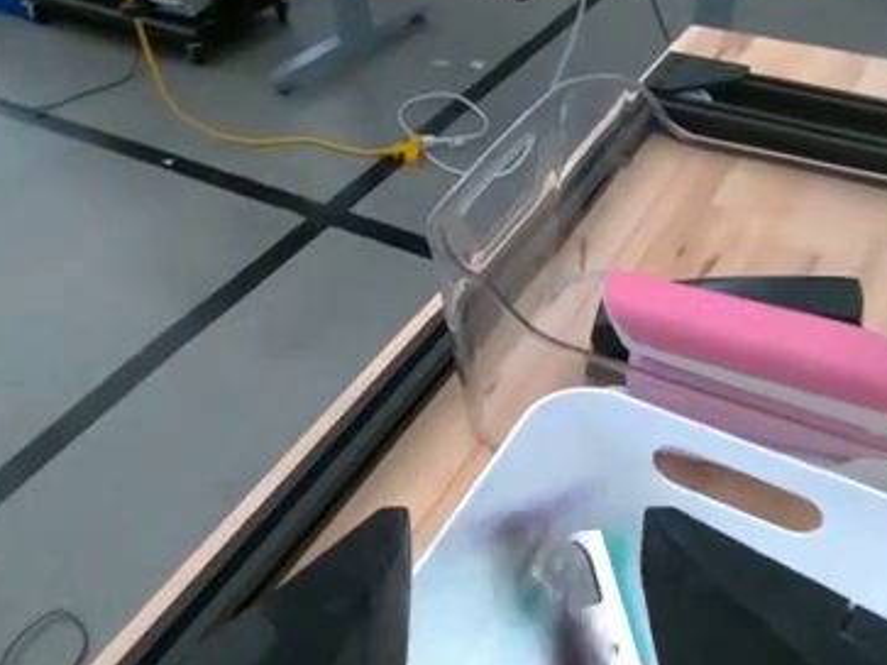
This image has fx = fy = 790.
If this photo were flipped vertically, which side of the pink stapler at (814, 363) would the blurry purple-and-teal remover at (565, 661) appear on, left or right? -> left
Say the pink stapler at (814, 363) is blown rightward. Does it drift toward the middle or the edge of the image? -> the edge
